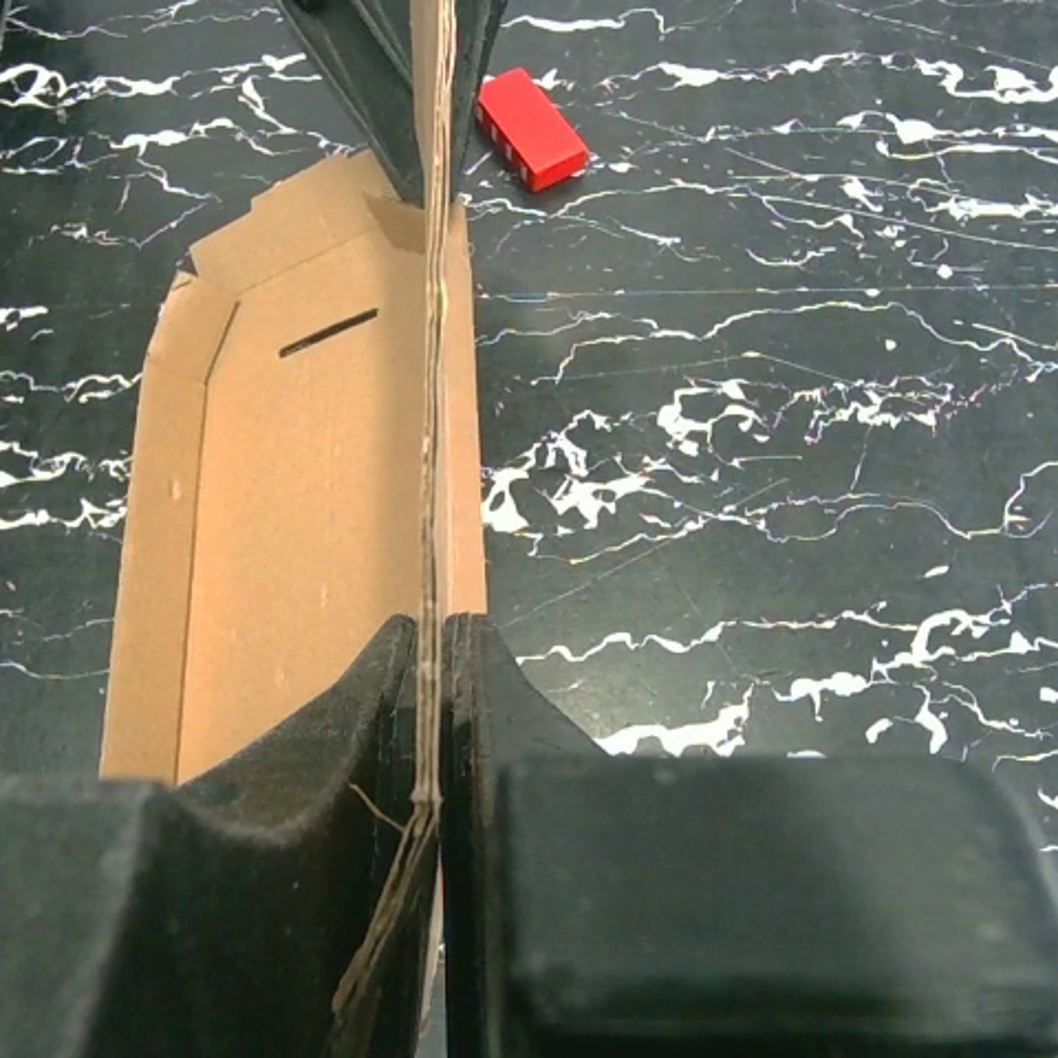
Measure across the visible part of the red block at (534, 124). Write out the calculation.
Actual size ~ 3.2 cm
Opposite edges: (501, 151), (555, 108)
Apparent size = sqrt((555 - 501)**2 + (151 - 108)**2) = 69 px
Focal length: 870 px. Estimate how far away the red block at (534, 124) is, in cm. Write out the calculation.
Depth = focal length * actual size / apparent size = 870 * 3.2 / 69 = 40.3 cm
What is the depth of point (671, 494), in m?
0.35
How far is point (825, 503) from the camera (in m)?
0.35
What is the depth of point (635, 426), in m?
0.36
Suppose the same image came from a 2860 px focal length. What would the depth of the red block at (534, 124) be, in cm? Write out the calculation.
Depth = focal length * actual size / apparent size = 2860 * 3.2 / 69 = 132.6 cm
